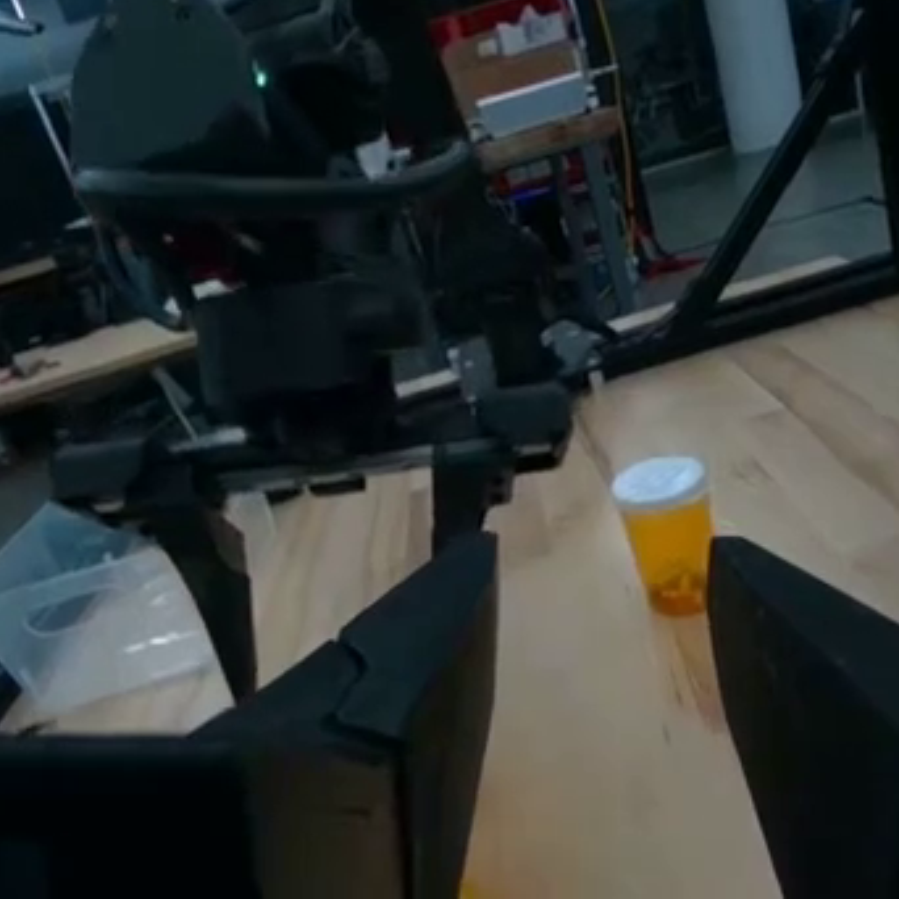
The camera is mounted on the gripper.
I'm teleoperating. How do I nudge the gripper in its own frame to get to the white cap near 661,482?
4.4 centimetres to the right; 10.4 centimetres down; 27.4 centimetres forward.
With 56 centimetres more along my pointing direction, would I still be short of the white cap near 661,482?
No.
